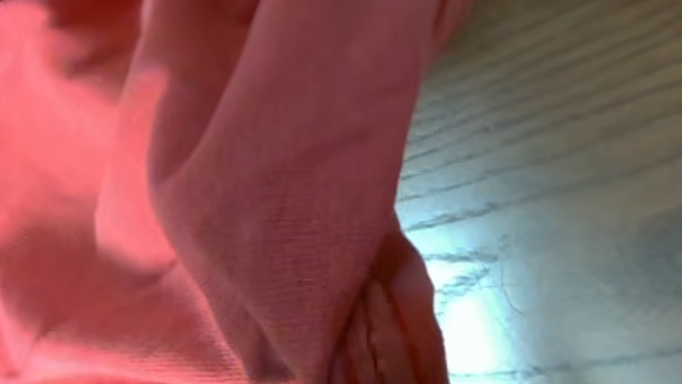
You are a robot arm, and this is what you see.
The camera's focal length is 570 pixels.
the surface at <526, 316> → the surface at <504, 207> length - 4.3cm
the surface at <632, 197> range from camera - 18.0cm
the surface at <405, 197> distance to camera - 19.7cm
